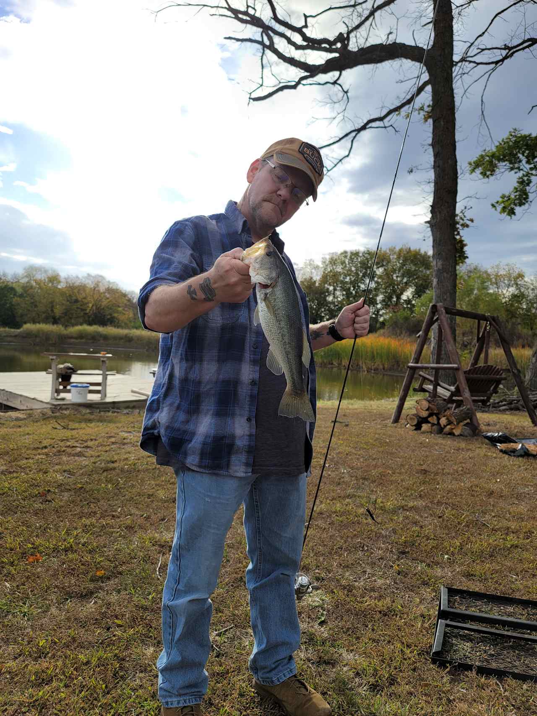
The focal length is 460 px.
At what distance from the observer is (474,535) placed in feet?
12.5

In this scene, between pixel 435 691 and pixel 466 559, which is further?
pixel 466 559

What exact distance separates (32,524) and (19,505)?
0.45 meters

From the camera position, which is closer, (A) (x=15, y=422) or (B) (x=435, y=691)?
(B) (x=435, y=691)

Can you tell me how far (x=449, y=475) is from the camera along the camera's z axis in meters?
5.47

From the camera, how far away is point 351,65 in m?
11.8

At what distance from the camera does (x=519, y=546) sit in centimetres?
360

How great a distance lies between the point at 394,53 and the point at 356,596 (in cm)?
1235

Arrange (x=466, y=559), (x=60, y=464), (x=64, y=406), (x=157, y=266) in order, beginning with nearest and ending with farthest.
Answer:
(x=157, y=266)
(x=466, y=559)
(x=60, y=464)
(x=64, y=406)

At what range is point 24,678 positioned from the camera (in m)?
2.08

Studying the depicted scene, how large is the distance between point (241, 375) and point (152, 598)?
1.79m

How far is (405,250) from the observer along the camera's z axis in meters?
39.0

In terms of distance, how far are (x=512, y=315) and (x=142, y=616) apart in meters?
26.1

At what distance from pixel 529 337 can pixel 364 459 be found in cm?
2000

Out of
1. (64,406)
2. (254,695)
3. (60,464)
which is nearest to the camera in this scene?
(254,695)

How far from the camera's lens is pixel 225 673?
2197 millimetres

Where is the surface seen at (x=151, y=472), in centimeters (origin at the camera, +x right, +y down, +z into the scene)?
(-131, 128, 515)

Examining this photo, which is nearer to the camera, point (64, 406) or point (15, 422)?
point (15, 422)

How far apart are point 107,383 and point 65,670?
397 inches

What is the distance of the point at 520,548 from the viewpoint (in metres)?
3.57

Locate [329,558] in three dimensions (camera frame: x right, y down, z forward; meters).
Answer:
(0.44, 1.46, 3.35)

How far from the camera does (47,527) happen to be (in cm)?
362

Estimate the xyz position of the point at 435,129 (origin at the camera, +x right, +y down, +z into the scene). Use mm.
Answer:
(3556, -4866, 9805)
